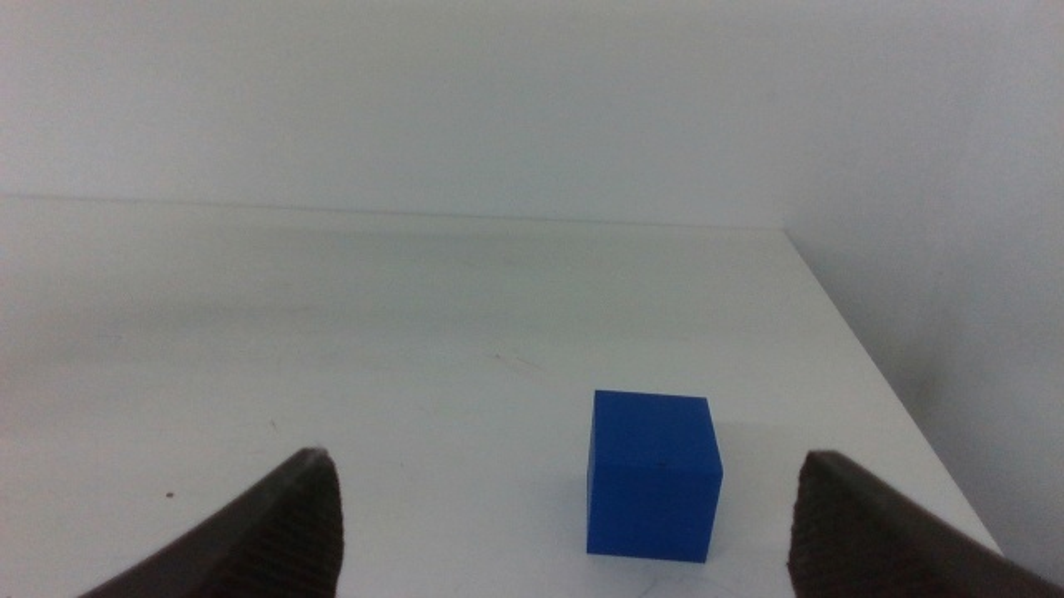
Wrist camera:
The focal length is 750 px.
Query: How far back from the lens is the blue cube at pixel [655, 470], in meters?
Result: 0.285 m.
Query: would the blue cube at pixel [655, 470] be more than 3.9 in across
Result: No.
